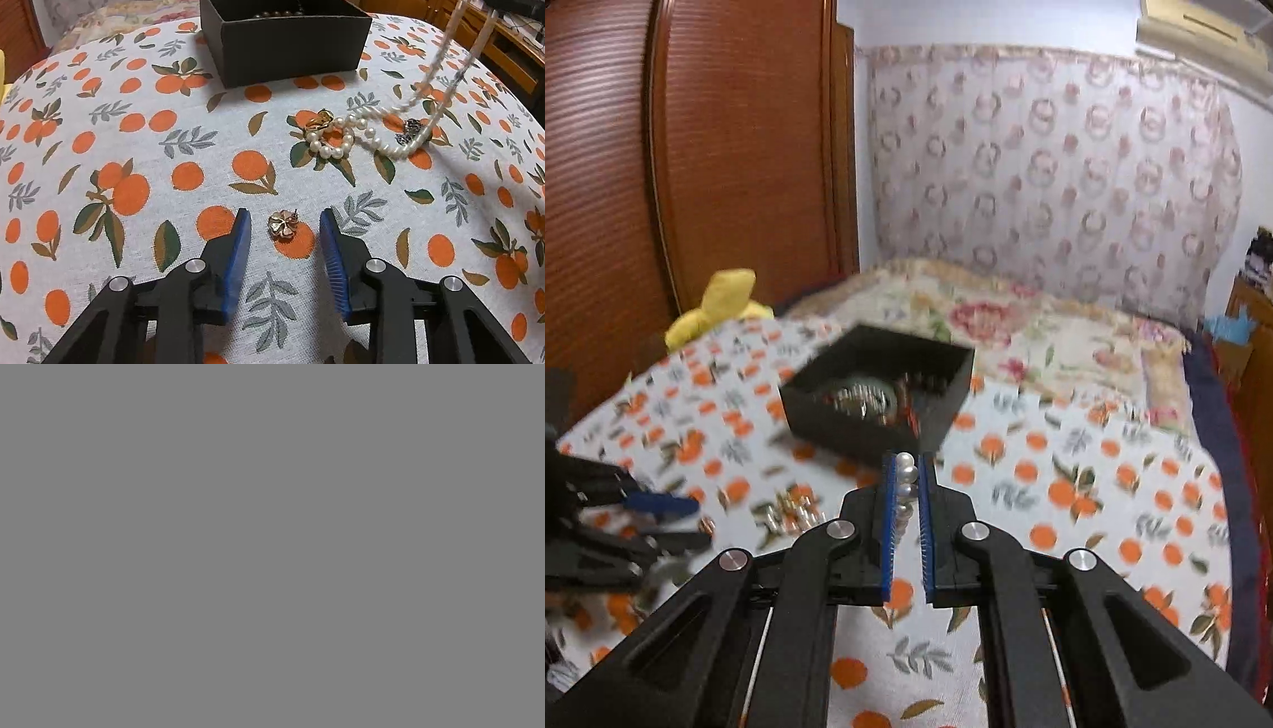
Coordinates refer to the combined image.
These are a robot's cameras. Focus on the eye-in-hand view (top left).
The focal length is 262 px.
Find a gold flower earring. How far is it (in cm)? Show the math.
Position in the image: (283, 224)
Endpoints: (267, 226), (298, 225)
Apparent span = sqrt((298 - 267)^2 + (226 - 225)^2) = 31 px
True span: about 1.6 cm
Depth = focal length * true span / apparent span = 262 * 1.6 / 31 = 13.5 cm
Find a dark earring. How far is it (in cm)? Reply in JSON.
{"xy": [410, 130], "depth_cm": 19.2}
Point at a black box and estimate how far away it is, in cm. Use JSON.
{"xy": [282, 32], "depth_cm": 17.6}
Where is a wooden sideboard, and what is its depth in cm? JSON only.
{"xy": [435, 2], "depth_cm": 115.0}
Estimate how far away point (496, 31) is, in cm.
88.5
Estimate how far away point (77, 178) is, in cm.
13.0
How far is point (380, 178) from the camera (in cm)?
15.8
